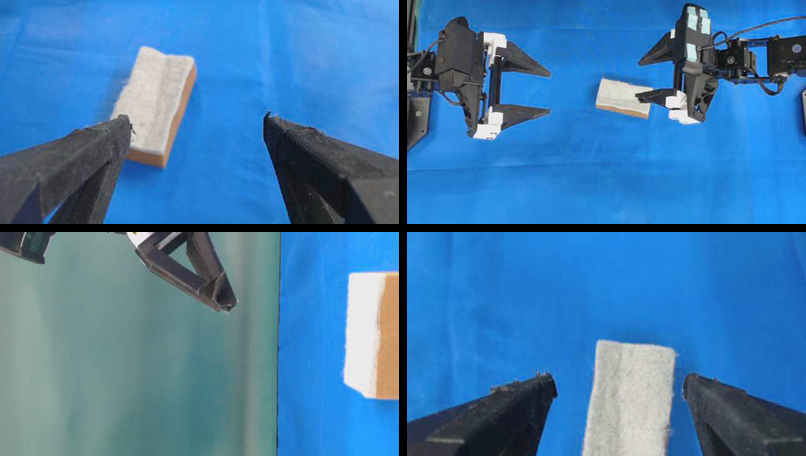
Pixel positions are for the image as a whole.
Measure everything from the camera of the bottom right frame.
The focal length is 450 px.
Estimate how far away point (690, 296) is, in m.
0.362
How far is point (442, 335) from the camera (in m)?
0.349
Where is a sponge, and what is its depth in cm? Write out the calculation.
Pixel: (629, 422)
Endpoints: (586, 420), (667, 428)
Apparent size = sqrt((667 - 586)**2 + (428 - 420)**2) = 81 px
Real size ~ 5.3 cm
Distance from the camera = focal length * real size / apparent size = 450 * 5.3 / 81 = 29.4 cm
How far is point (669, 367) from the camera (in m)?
0.312
